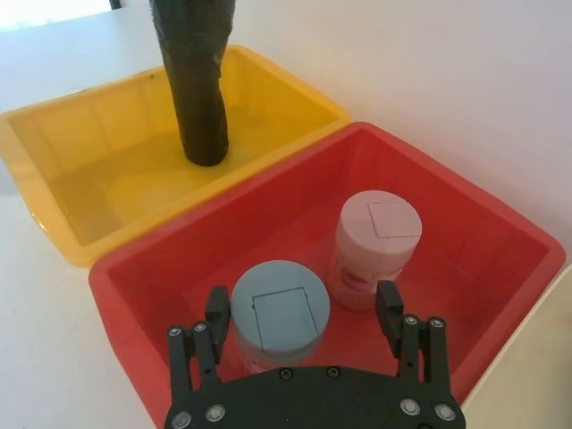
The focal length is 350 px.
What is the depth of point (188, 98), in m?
0.29
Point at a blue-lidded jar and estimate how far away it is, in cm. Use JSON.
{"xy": [280, 309], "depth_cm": 16.5}
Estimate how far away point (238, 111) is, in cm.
39.5
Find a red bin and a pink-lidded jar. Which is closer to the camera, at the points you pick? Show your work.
Red bin: pixel (501, 269), depth ≈ 24.7 cm
Pink-lidded jar: pixel (375, 236), depth ≈ 19.9 cm
Comparison: 19.9 < 24.7
Answer: pink-lidded jar
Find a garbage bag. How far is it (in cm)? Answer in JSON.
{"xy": [196, 80], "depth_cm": 27.2}
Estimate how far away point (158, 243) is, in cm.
20.9
